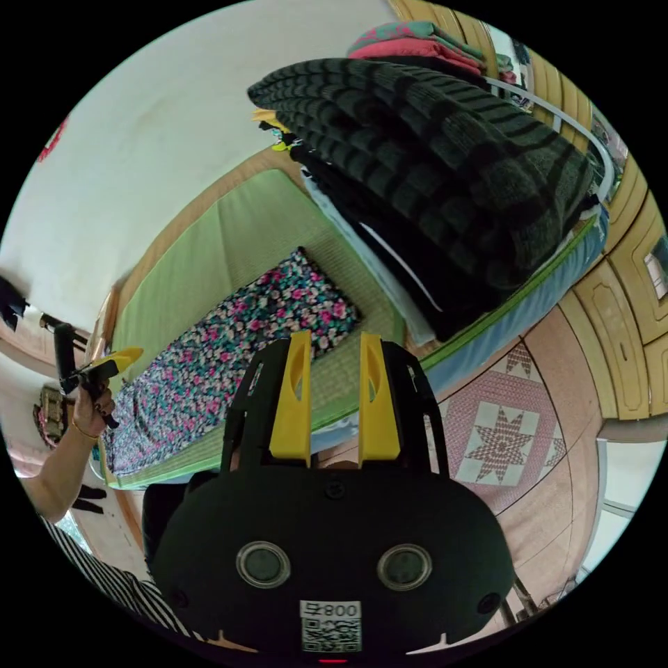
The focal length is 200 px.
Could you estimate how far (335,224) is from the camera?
1.083 ft

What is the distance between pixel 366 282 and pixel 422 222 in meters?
0.174

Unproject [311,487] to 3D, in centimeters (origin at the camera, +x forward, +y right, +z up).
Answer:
(4.5, -0.7, -4.0)

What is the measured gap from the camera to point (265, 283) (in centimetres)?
32.6

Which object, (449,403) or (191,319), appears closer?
(191,319)

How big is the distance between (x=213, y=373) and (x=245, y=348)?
0.085 m

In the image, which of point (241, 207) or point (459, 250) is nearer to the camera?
point (459, 250)

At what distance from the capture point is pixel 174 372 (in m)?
0.346

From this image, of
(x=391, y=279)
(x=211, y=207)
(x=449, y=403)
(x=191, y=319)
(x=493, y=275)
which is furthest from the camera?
(x=449, y=403)

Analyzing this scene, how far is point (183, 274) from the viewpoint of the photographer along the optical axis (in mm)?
456

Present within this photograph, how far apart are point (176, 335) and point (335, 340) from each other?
0.414 meters

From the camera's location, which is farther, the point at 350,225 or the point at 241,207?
the point at 241,207

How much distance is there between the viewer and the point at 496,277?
0.263 ft

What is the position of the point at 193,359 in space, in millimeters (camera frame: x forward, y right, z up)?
(336, -289, -38)

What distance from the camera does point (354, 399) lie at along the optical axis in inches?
9.48

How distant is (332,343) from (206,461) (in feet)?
1.019

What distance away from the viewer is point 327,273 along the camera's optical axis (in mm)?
306

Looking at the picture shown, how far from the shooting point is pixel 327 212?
0.339m

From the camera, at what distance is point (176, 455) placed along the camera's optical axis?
0.288 meters

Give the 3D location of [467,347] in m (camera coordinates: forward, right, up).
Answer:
(0.224, 0.171, -0.009)

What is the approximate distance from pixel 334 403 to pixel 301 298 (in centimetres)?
16.0

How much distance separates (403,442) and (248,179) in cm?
81.6

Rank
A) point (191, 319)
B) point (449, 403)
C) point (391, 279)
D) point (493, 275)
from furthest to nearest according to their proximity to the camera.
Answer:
point (449, 403) > point (191, 319) > point (391, 279) > point (493, 275)
